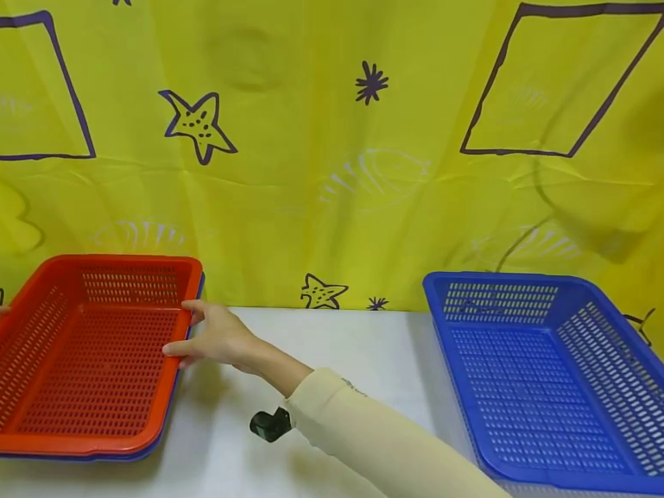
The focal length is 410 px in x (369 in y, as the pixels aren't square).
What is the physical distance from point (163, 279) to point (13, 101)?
34.2 centimetres

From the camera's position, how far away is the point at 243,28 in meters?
0.401

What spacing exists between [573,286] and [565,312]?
0.053 meters

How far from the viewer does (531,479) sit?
0.441 meters

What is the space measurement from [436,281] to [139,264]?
48.3 cm

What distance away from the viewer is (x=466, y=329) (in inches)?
28.41

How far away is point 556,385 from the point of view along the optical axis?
2.122 feet

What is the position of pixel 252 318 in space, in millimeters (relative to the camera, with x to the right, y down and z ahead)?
(-145, 141, 726)

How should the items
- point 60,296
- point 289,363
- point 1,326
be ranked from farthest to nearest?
1. point 60,296
2. point 1,326
3. point 289,363

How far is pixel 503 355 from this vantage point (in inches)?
27.04

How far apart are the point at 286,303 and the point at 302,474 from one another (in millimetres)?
311

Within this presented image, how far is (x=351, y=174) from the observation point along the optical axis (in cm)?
55.8

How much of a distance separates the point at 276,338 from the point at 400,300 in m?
0.231

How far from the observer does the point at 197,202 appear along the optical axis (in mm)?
568

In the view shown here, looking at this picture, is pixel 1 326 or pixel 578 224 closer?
pixel 1 326

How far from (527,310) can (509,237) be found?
0.159 metres

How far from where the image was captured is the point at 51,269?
59.4cm

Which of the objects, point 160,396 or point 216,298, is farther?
point 216,298

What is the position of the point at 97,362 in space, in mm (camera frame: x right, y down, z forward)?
(-354, 190, 564)

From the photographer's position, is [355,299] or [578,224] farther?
[355,299]

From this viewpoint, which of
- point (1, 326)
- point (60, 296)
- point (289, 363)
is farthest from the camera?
point (60, 296)

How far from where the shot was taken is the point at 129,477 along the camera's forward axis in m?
0.462

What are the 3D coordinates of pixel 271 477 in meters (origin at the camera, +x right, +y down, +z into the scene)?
(-0.075, 0.319, 0.493)
